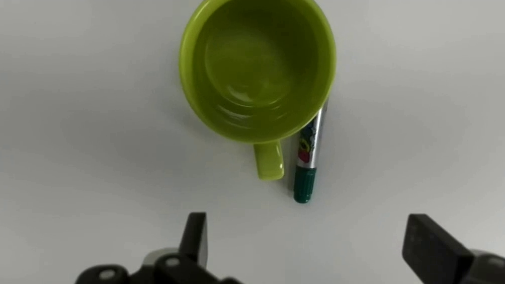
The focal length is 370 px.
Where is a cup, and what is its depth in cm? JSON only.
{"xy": [252, 69], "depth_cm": 28.2}
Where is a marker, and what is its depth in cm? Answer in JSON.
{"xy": [310, 151], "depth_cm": 29.4}
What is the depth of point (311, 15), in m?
0.190
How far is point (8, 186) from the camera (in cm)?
33.0
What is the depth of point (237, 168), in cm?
32.1
